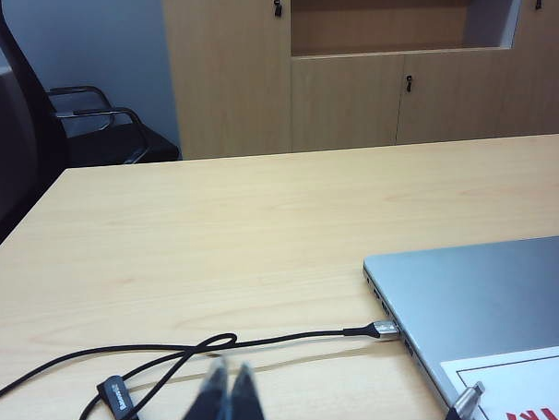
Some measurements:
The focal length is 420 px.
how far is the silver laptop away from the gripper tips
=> around 0.293m
